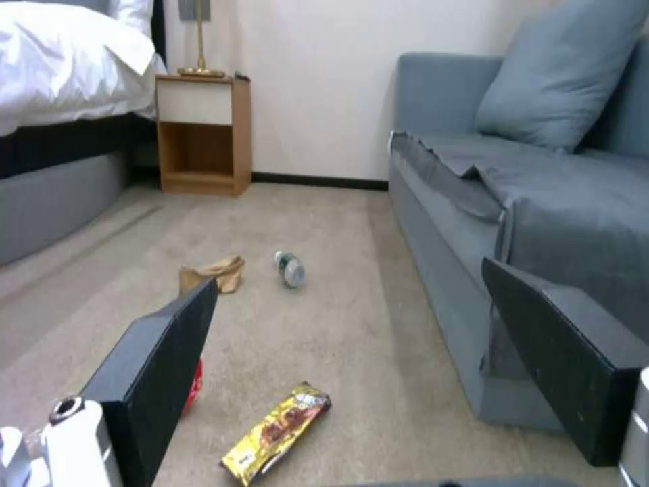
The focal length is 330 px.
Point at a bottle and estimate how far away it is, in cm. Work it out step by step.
Pixel: (291, 268)
Edges: (278, 273), (302, 264)
Apparent size = √((302 − 278)² + (273 − 264)²) = 26 px
Actual size ≈ 7.3 cm
Depth = focal length × actual size ÷ apparent size = 330 × 7.3 ÷ 26 = 92.7 cm
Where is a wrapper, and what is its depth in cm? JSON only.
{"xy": [278, 433], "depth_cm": 51.9}
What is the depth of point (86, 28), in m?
1.255
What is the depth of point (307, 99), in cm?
188.4
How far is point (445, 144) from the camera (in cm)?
100.2
